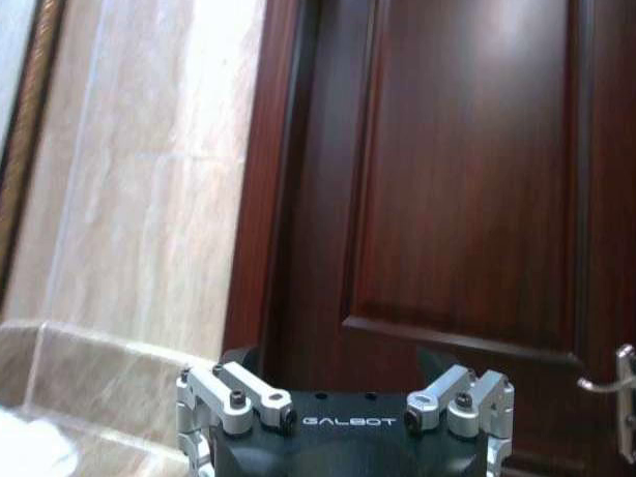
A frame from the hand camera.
closer one (the spot at pixel (147,245), the towel at (17,450)) - the towel at (17,450)
camera-to-spot at pixel (215,332) distance - 0.618 meters
range to the spot at pixel (584,300) - 0.622 meters
the spot at pixel (628,292) depth estimate - 0.609 meters
